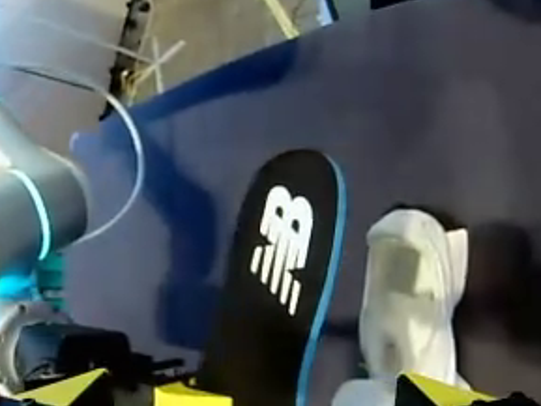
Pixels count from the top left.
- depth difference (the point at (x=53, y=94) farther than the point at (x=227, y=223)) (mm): 1393
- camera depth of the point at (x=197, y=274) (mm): 601
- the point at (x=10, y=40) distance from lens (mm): 1685
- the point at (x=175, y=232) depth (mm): 644
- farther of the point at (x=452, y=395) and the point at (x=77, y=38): point at (x=77, y=38)
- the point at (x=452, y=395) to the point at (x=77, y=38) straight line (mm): 2530
